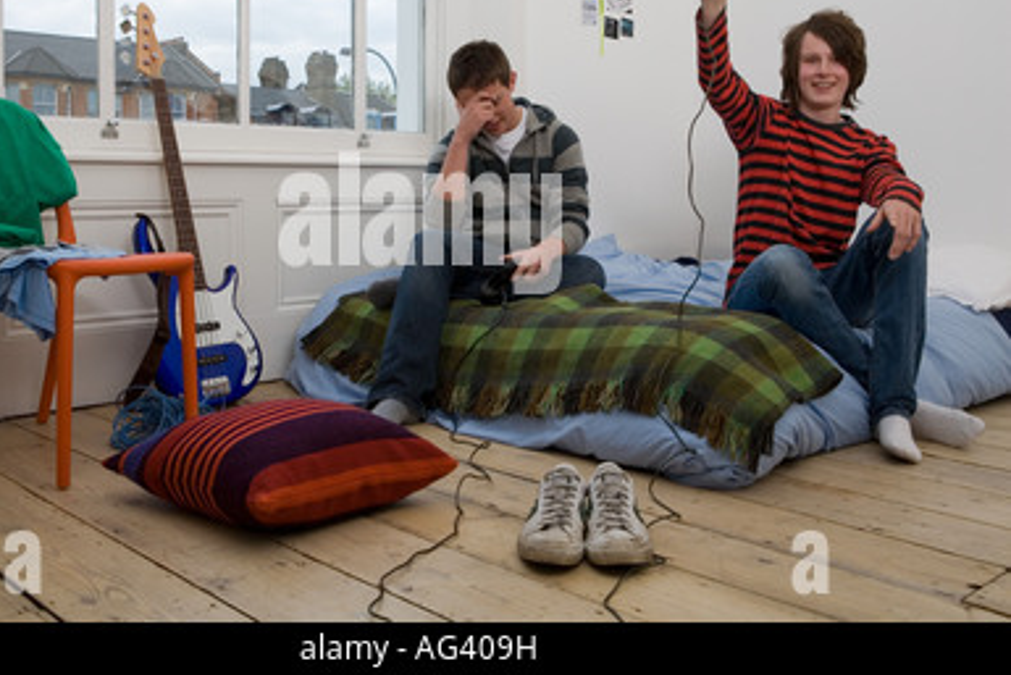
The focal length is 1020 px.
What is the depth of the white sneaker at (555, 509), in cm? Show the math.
Opposite edges: (557, 465), (556, 567)
Physical size parallel to the image plane ~ 13.4 cm
Size in pixels = sqrt((557 - 556)**2 + (567 - 465)**2) = 102 px
Depth = focal length * physical size / size in pixels = 1020 * 13.4 / 102 = 134.0 cm
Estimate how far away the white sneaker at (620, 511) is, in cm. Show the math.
Opposite edges: (612, 462), (611, 567)
Physical size parallel to the image plane ~ 13.7 cm
Size in pixels = sqrt((612 - 611)**2 + (567 - 462)**2) = 105 px
Depth = focal length * physical size / size in pixels = 1020 * 13.7 / 105 = 133.1 cm
